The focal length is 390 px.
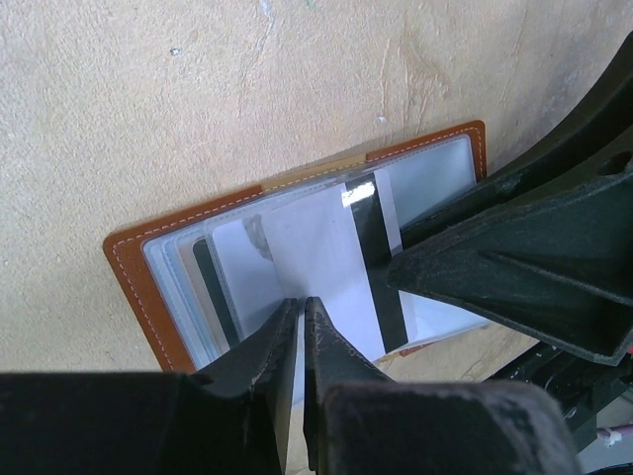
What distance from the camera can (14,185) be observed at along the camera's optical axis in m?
0.116

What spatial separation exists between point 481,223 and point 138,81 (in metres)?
0.121

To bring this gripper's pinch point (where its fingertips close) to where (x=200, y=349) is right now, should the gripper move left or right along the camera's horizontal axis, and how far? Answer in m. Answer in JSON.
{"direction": "left", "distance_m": 0.038}

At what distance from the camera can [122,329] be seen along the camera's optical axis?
5.60 inches

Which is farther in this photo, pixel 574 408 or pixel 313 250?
pixel 574 408

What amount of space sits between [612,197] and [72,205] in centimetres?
17.0

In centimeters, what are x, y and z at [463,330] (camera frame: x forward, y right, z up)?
(18.8, 6.9, -4.4)

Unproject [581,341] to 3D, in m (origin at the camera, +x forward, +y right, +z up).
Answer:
(0.131, 0.089, -0.035)

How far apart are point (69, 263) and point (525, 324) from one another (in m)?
0.160

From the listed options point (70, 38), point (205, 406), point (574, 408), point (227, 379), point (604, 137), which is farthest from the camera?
point (574, 408)

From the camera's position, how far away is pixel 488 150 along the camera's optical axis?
0.599 ft

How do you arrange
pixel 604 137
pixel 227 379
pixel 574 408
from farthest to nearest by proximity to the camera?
1. pixel 574 408
2. pixel 604 137
3. pixel 227 379

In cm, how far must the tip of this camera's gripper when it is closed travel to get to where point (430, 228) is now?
6.3

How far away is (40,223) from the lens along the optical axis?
122 millimetres

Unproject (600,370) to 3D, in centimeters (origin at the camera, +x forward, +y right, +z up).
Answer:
(27.0, 19.8, -9.2)

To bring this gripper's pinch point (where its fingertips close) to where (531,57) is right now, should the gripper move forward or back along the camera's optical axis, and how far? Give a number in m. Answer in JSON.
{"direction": "forward", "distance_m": 0.027}

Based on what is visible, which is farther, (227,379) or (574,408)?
(574,408)

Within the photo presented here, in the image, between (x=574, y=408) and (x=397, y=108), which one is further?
(x=574, y=408)

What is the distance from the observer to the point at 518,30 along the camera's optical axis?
0.168 meters

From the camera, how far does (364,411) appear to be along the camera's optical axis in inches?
1.22

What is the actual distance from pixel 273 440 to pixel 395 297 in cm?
10.0

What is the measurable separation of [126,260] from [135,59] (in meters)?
0.066

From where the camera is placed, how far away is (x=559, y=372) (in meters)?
0.254

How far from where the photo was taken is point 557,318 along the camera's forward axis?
0.447 ft

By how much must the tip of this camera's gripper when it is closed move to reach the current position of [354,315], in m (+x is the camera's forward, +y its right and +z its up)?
(0.013, 0.022, -0.006)

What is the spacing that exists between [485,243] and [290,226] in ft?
0.226

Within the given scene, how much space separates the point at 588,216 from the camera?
4.71 inches
